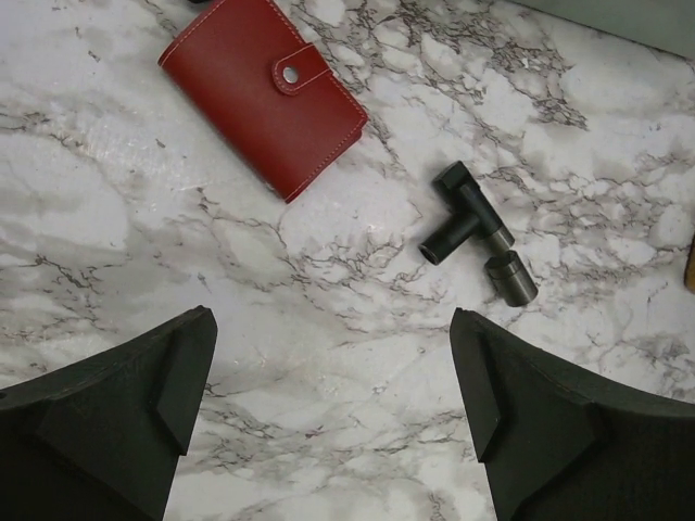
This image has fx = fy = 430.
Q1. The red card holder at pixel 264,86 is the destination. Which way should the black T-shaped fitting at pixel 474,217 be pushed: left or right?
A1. left

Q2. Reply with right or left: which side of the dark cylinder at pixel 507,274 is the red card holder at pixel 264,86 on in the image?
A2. left

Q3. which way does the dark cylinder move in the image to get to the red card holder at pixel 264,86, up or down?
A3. up

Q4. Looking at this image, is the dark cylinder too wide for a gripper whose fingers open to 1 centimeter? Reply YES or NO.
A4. YES

